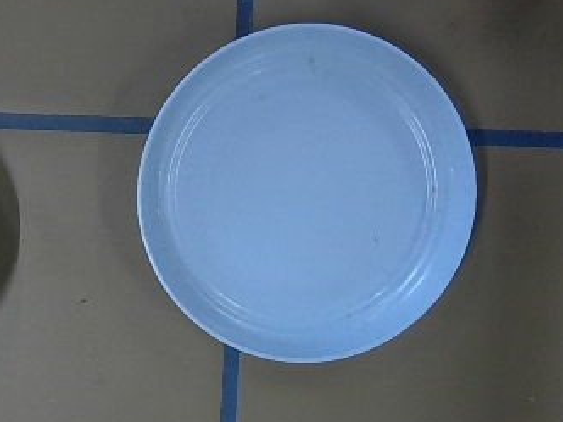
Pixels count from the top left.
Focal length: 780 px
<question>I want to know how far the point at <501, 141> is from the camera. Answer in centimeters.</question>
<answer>50.7</answer>
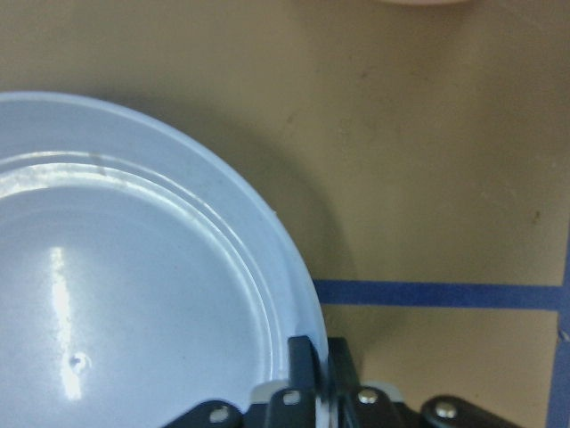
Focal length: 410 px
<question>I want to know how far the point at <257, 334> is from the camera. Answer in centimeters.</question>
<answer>16.3</answer>
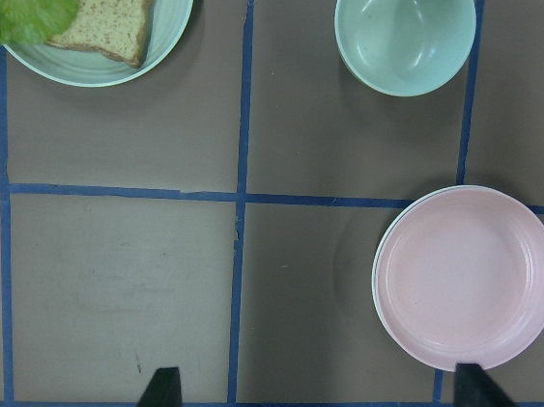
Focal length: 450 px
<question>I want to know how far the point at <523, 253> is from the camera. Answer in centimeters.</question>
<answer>50.0</answer>
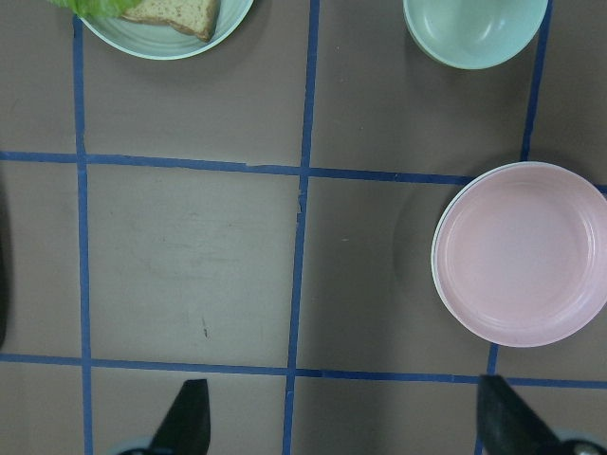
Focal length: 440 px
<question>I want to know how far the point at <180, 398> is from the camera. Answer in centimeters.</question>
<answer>13.1</answer>
